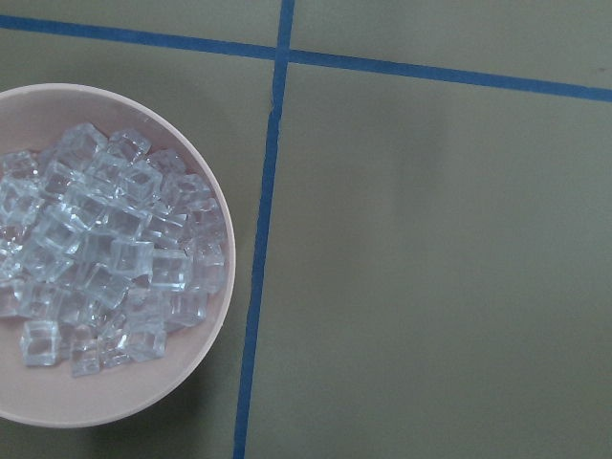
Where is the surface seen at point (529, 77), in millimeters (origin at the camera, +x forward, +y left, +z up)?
(363, -183, 124)

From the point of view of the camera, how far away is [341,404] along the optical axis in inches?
14.53

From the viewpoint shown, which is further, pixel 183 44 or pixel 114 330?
pixel 183 44

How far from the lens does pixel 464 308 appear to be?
370mm

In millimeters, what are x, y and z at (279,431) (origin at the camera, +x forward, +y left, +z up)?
(368, 23, -170)

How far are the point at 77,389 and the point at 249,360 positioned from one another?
0.414ft

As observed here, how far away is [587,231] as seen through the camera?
14.60 inches

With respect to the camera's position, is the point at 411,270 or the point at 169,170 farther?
the point at 411,270

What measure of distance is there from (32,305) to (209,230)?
13.7cm

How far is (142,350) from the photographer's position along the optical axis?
1.029 feet

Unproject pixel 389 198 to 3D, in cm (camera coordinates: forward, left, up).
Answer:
(36.3, -6.8, 2.4)

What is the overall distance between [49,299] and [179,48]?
21.2cm

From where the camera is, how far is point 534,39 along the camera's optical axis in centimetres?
36.2

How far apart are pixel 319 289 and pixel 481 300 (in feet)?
0.446

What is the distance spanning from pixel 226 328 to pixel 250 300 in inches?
1.19

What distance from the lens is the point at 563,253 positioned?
1.217 ft

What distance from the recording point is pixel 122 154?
301 millimetres

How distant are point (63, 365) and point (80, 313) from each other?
1.54 inches

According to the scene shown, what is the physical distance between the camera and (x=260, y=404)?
36.6 centimetres

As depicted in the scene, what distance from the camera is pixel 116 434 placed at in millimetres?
362
